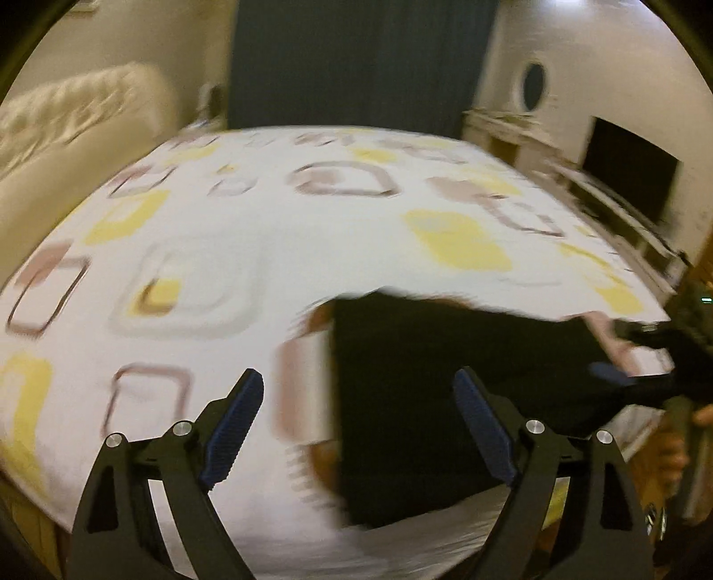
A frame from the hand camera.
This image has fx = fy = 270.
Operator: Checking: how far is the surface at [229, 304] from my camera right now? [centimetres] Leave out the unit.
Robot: 29.8
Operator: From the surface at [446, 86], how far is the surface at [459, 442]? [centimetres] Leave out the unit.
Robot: 333.9
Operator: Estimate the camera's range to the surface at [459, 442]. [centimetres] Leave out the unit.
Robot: 18.8
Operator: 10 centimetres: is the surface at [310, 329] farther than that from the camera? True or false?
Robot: true
